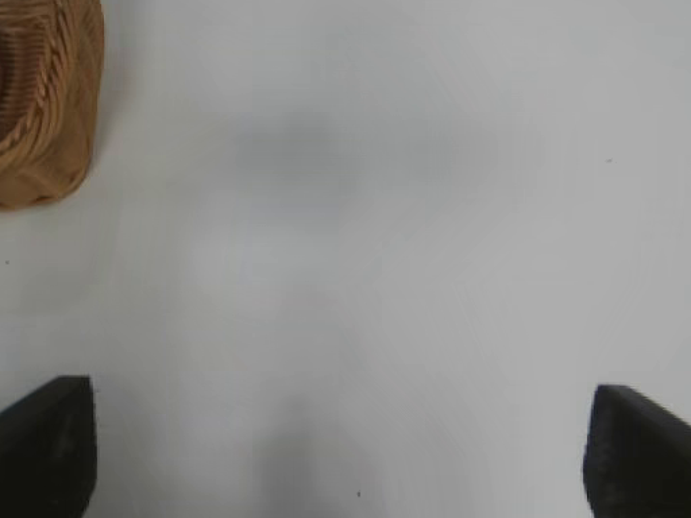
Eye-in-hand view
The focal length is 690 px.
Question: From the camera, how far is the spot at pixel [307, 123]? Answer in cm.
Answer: 40.7 cm

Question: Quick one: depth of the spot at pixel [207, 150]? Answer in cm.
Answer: 40.2 cm

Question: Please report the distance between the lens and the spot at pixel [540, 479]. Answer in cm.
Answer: 31.6 cm

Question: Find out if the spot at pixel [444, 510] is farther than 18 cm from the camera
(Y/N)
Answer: Y

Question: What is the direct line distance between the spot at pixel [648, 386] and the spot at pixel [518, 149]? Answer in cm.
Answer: 14.4 cm

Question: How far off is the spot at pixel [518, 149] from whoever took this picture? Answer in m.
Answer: 0.393 m

